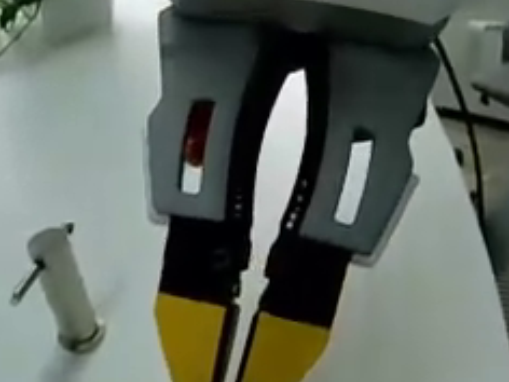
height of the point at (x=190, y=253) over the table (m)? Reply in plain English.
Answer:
Its height is 0.100 m.
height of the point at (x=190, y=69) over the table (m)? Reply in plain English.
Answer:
Its height is 0.143 m.
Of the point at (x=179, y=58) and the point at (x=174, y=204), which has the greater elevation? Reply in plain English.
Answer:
It's the point at (x=179, y=58).
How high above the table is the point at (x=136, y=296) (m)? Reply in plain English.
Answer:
It's 0.000 m up.
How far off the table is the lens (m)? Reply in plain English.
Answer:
It's 0.185 m up.
